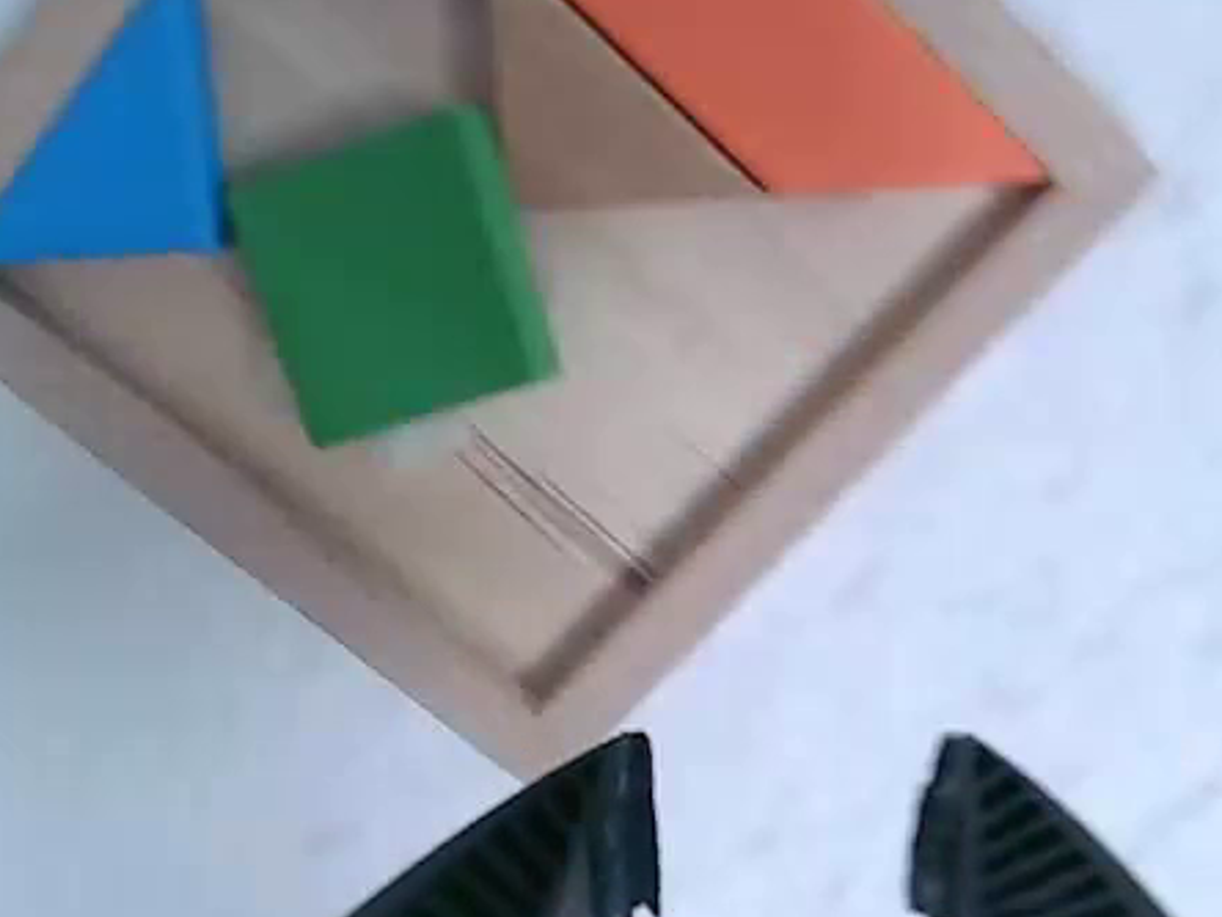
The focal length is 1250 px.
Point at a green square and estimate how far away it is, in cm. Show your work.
Location: (381, 243)
Opposite edges: (350, 144), (435, 409)
Apparent size = √((435 − 350)² + (409 − 144)²) = 278 px
Physical size ≈ 3.7 cm
Distance from the camera = focal length × physical size / apparent size = 1250 × 3.7 / 278 = 16.6 cm
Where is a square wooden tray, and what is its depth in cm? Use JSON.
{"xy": [521, 557], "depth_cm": 19.1}
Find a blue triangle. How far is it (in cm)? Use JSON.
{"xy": [125, 180], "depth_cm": 16.9}
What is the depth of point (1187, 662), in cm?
20.2
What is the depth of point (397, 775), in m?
0.20
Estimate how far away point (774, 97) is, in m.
0.17
